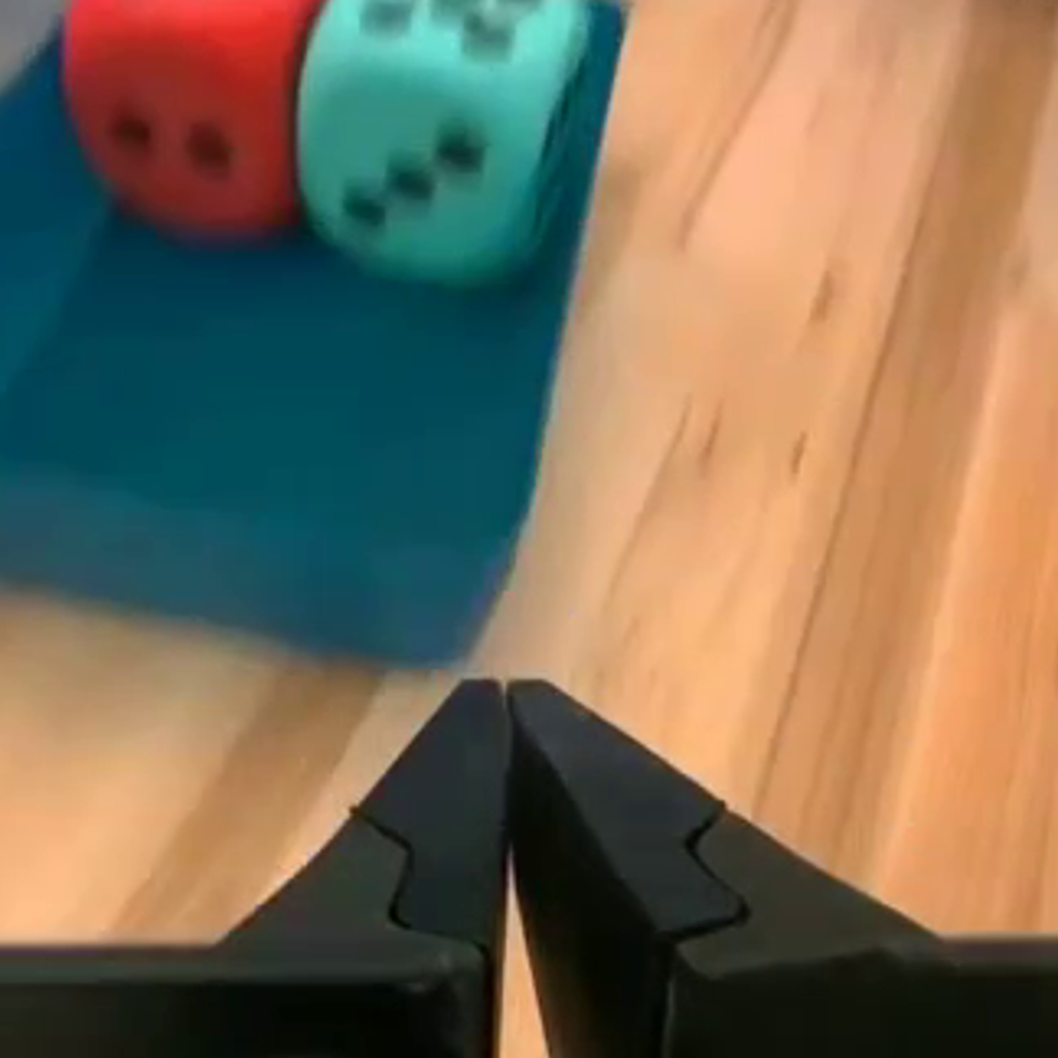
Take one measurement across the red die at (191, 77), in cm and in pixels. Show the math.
Physical size ~ 7.5 cm
Opposite edges: (63, 57), (292, 93)
Size in pixels = sqrt((292 - 63)**2 + (93 - 57)**2) = 232 px
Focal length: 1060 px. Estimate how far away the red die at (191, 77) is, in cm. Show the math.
Distance = focal length * physical size / size in pixels = 1060 * 7.5 / 232 = 34.3 cm
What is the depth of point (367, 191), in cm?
35.0
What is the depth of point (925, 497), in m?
0.322
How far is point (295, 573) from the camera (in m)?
0.240
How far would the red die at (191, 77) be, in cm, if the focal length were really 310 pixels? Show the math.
Distance = focal length * physical size / size in pixels = 310 * 7.5 / 232 = 10.0 cm
